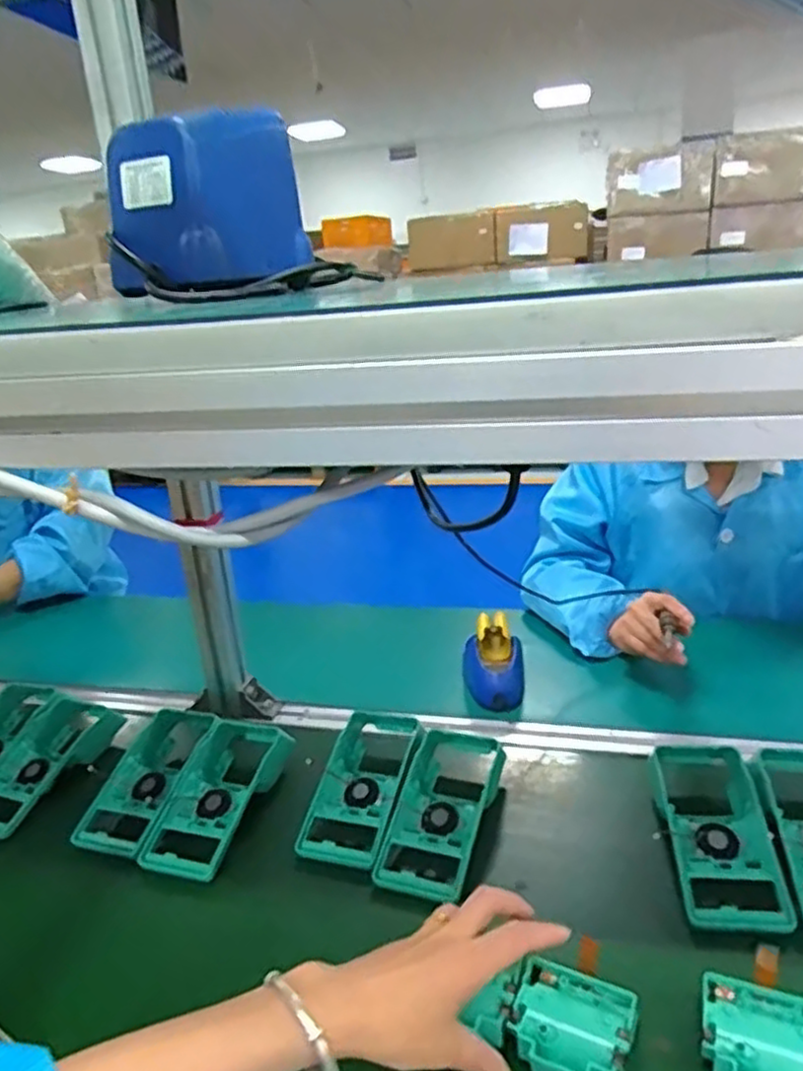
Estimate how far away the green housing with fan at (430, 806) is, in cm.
69.9
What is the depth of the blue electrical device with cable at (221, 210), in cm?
46.1
